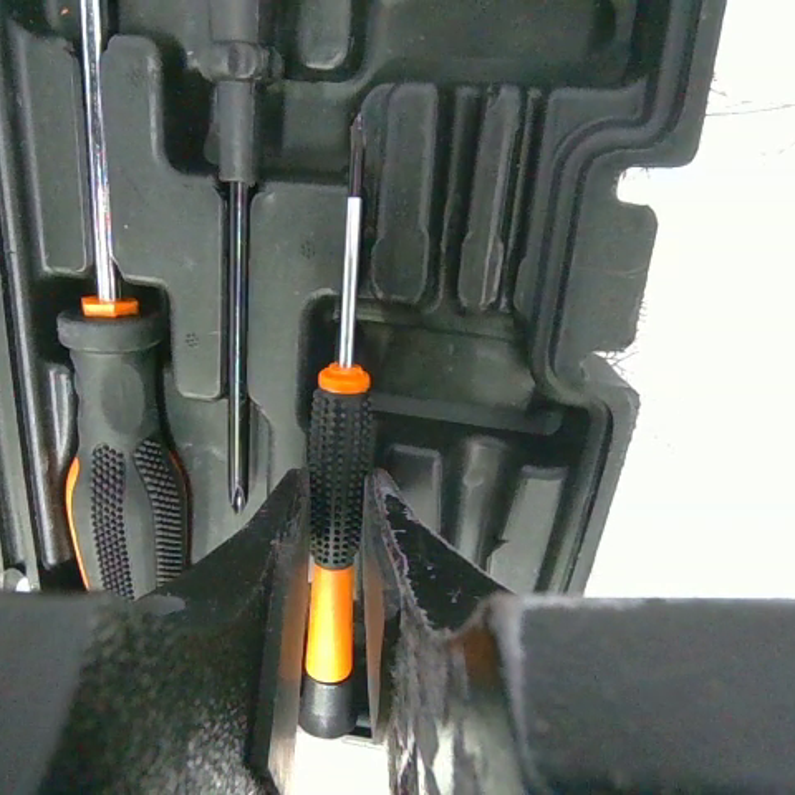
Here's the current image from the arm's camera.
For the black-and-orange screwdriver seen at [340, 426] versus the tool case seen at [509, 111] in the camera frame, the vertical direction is down.
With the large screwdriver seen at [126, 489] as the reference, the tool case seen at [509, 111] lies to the right in the picture.
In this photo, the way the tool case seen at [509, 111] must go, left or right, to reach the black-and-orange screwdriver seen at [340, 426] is left.
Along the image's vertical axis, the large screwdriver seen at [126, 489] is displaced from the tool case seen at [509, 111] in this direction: down.
